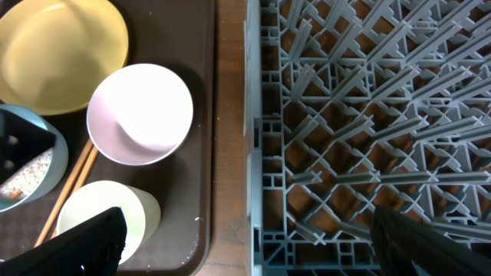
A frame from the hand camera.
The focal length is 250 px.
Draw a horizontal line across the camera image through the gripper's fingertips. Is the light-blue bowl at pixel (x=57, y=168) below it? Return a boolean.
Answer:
False.
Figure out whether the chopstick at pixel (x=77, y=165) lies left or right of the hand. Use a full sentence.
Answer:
For alignment with the chopstick at pixel (x=77, y=165), the direction of travel is left.
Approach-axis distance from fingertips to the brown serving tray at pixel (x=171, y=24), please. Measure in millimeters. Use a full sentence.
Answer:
The brown serving tray at pixel (x=171, y=24) lies ahead of the gripper tips, along the gripper axis, by 315 millimeters.
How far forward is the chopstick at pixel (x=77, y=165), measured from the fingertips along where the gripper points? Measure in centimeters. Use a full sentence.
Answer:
The along-axis distance from the fingertips to the chopstick at pixel (x=77, y=165) works out to 19.0 centimeters.
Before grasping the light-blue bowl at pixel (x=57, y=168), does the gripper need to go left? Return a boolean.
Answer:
true
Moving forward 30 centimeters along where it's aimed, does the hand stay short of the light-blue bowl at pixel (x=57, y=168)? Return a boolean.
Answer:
false
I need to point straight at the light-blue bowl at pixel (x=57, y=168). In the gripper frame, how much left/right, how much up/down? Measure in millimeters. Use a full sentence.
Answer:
It's 216 millimeters left and 80 millimeters down in the gripper's frame.
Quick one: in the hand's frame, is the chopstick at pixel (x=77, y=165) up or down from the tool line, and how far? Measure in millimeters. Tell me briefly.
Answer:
Move the gripper 88 millimeters down.
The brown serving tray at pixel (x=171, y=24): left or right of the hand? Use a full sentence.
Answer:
With respect to the fingers, the brown serving tray at pixel (x=171, y=24) is located on the left.
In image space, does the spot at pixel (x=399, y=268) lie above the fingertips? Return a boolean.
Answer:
False.
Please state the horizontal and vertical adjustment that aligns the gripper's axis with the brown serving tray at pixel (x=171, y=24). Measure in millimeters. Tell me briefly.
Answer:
Move the gripper 104 millimeters left and 71 millimeters up.
